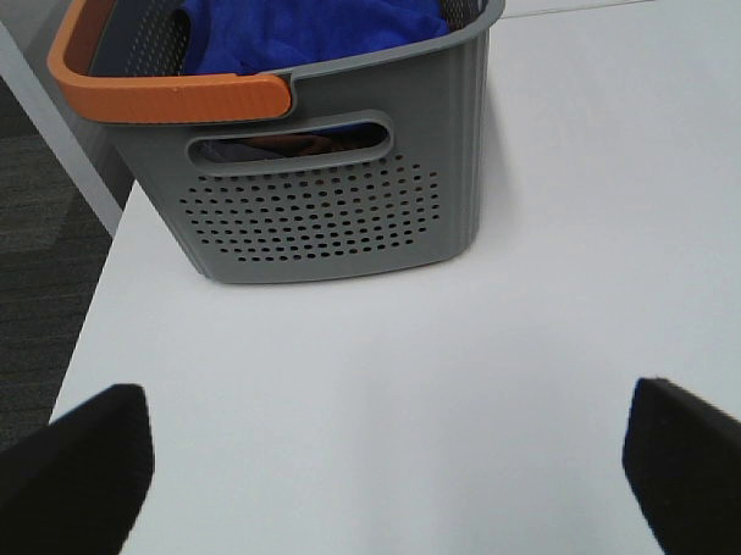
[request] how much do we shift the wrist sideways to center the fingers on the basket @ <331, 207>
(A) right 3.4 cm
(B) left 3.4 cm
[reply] (B)
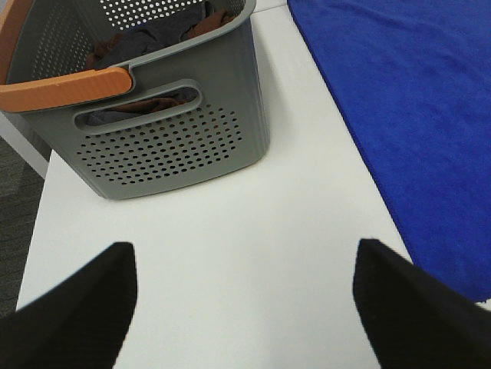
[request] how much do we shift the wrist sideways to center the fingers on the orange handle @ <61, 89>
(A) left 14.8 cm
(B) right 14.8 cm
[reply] (A)
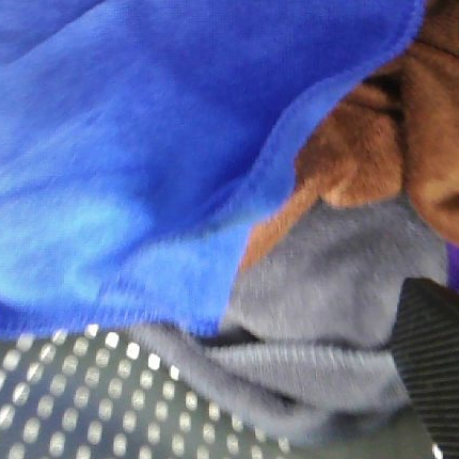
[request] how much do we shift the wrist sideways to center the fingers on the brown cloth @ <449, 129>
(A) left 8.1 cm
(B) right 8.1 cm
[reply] (B)
